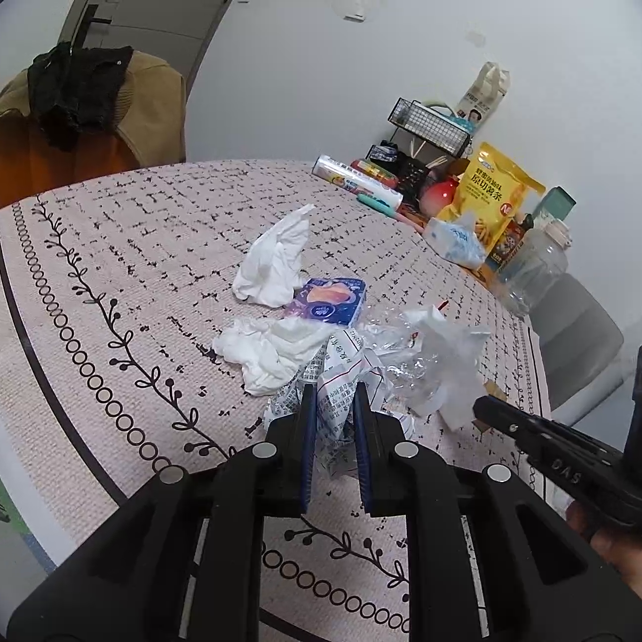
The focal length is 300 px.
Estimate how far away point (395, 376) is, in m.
0.230
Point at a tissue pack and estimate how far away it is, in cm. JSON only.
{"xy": [322, 300], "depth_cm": 25.2}
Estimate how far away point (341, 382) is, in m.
0.119
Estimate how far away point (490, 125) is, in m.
0.792
